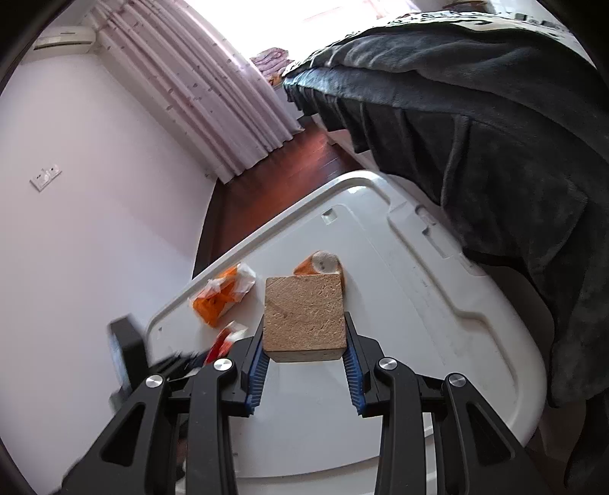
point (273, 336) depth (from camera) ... 3in
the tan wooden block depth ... 4in
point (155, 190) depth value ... 43in
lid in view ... yes
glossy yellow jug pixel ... not in view
